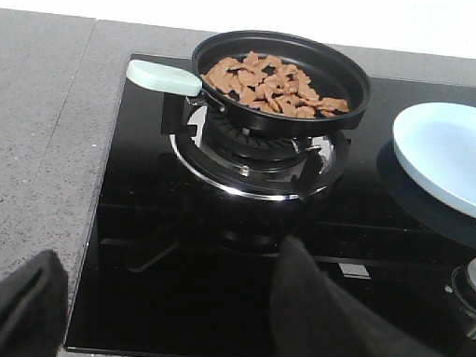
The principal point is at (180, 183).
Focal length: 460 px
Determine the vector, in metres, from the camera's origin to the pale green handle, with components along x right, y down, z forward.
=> (-0.020, -0.076, 0.322)
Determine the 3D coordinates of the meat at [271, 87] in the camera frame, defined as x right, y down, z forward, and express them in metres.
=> (0.085, -0.089, 0.425)
